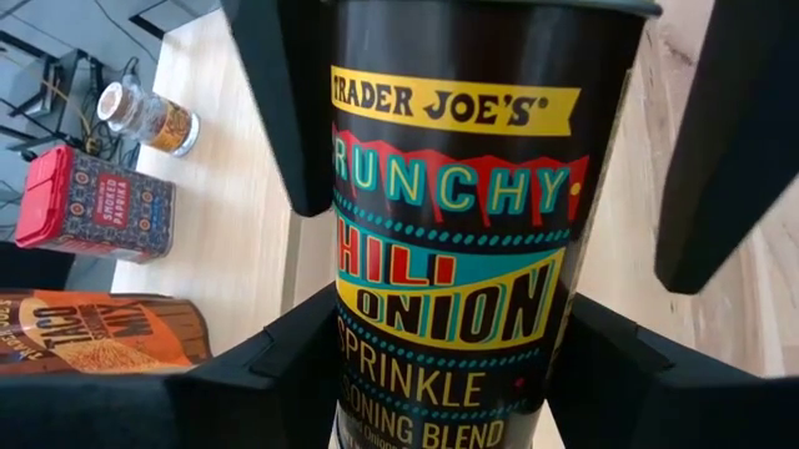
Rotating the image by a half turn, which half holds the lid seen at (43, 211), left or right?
right
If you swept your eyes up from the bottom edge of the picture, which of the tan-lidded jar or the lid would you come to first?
the lid
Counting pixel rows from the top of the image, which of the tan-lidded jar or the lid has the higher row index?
the lid
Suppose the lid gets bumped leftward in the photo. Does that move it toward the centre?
no
